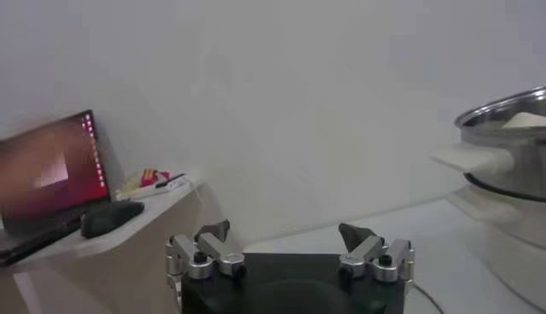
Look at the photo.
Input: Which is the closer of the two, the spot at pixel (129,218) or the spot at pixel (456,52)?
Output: Of the spot at pixel (129,218) and the spot at pixel (456,52), nearest the camera position is the spot at pixel (129,218).
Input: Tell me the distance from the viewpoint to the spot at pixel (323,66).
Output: The camera sees the spot at pixel (323,66) at a depth of 24.4 inches.
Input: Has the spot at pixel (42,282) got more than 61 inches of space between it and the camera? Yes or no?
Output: no
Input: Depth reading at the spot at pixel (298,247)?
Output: Along the camera's viewing axis, the spot at pixel (298,247) is 24.9 inches out.
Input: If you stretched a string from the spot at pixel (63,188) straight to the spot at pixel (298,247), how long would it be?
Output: In the real scene, the spot at pixel (63,188) and the spot at pixel (298,247) are separated by 24.4 inches, point to point.
